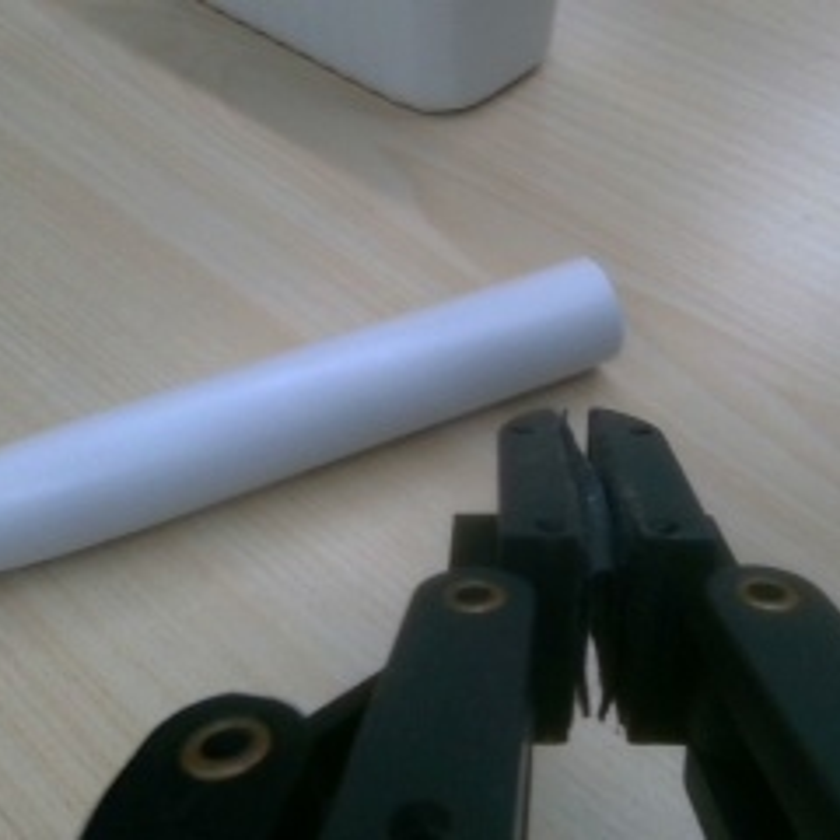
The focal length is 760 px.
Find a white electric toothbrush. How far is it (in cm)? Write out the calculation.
Position in the image: (236, 428)
Edge pixels: (167, 394), (203, 504)
Size in the image = sqrt((203 - 167)^2 + (504 - 394)^2) = 116 px
Real size ≈ 2.3 cm
Distance = focal length * real size / size in the image = 760 * 2.3 / 116 = 15.1 cm
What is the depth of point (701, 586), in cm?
7.4
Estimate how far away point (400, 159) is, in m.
0.234
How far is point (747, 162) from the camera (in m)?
0.246
